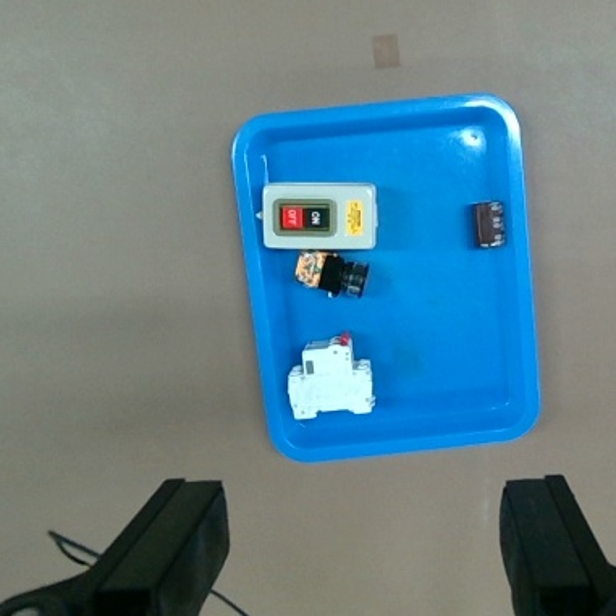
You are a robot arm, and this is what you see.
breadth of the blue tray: 26 centimeters
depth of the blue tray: 62 centimeters
